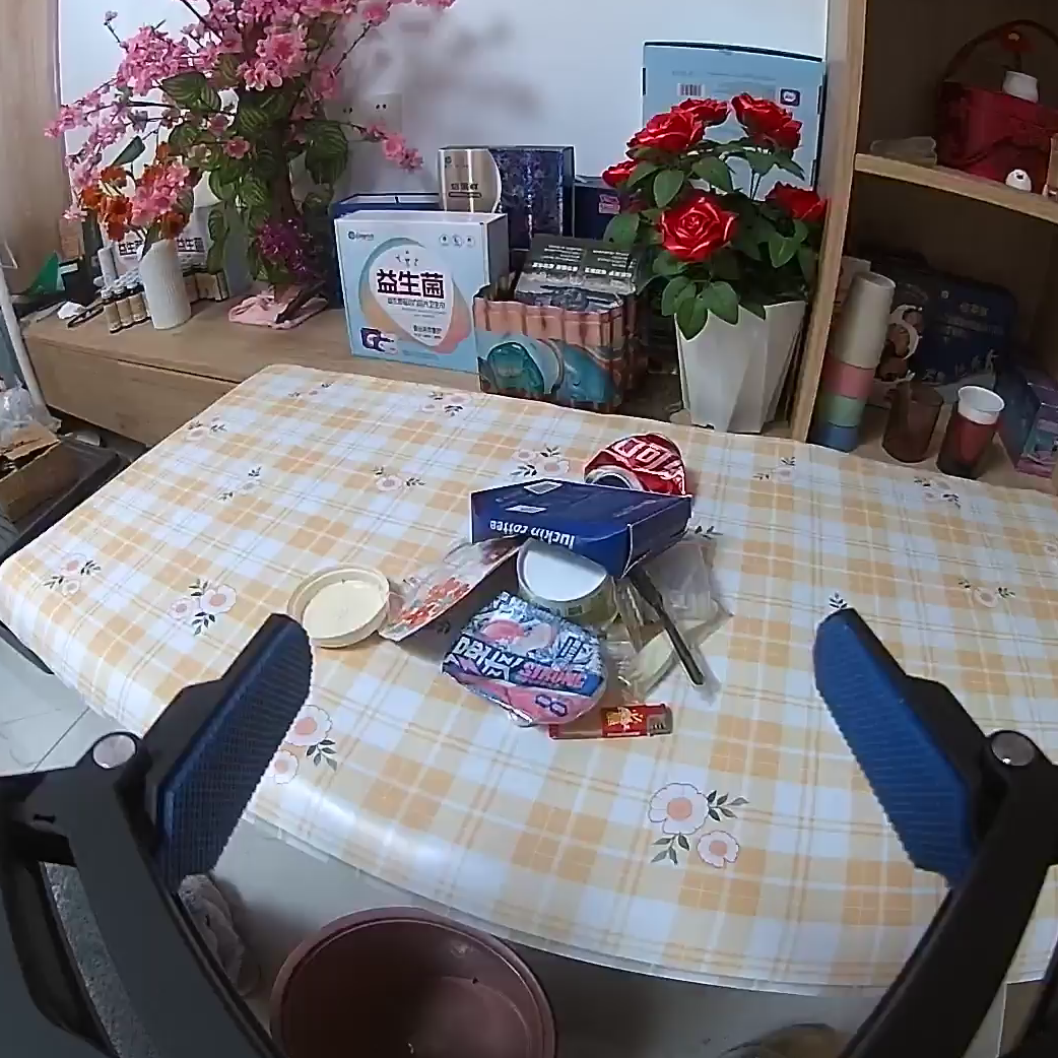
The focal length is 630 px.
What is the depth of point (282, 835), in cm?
34.0
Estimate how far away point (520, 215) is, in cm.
91.4
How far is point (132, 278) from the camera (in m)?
1.20
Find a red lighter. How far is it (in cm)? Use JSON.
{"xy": [613, 720], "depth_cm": 40.6}
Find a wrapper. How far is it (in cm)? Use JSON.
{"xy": [528, 654], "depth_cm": 42.9}
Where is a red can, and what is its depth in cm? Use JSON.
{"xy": [644, 464], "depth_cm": 63.0}
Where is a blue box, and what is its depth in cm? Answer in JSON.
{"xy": [575, 522], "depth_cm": 46.1}
